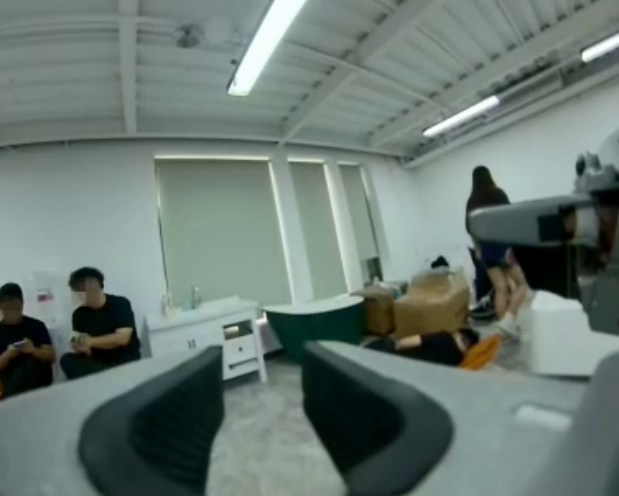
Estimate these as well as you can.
the spot at (316,284) z-depth = 3.42 m
closer to camera (the spot at (71,308) vs the spot at (119,231)) = the spot at (71,308)
estimated depth of the spot at (129,135) = 1.92 m
lens-to-spot at (460,157) distance = 4.34 m
true distance the spot at (71,308) to the spot at (399,25) = 3.68 m
the spot at (437,264) range from camera = 3.03 m
the spot at (399,25) depth from viewpoint = 1.50 m
